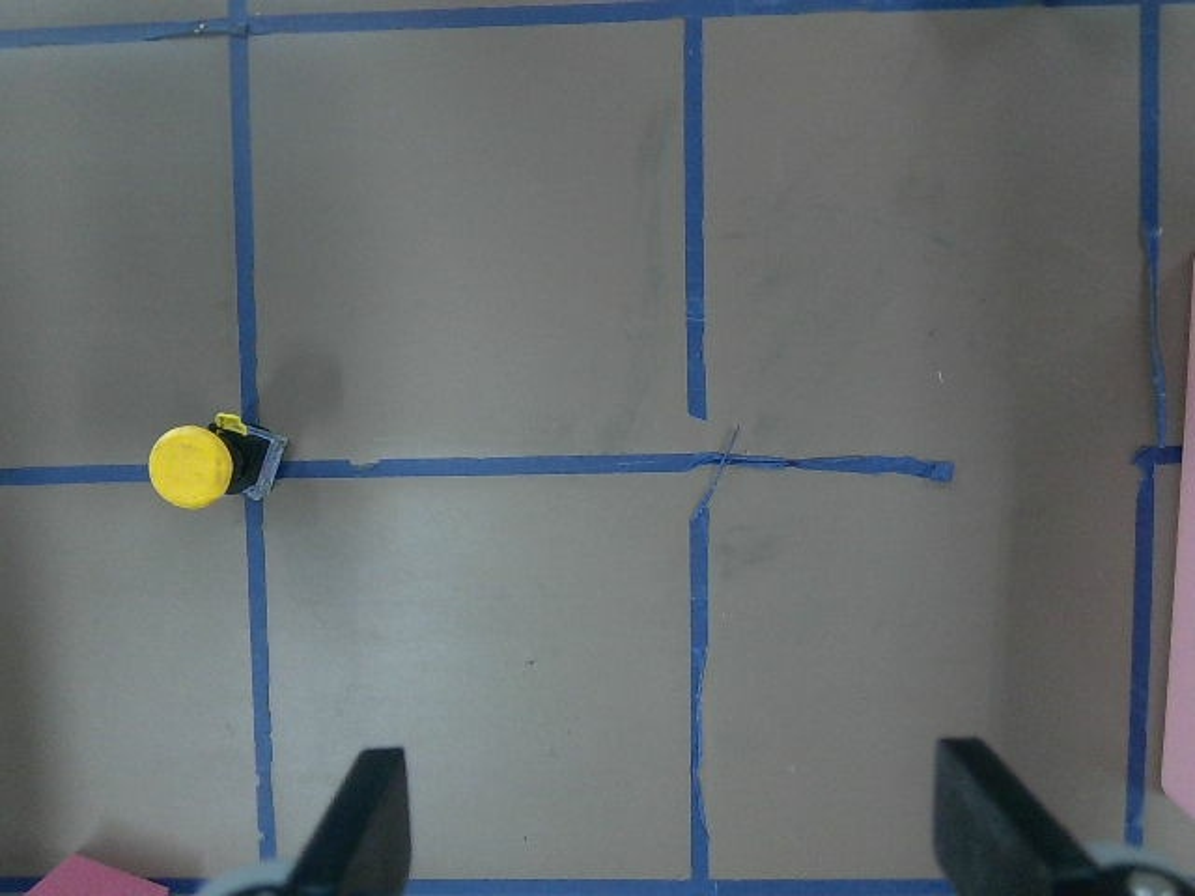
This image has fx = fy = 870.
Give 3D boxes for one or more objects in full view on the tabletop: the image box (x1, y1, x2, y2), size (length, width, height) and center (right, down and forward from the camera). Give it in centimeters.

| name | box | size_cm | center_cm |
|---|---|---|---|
| yellow and black bottle | [148, 413, 286, 510] | [3.9, 3.6, 7.8] | [-18.4, 0.5, 43.4] |

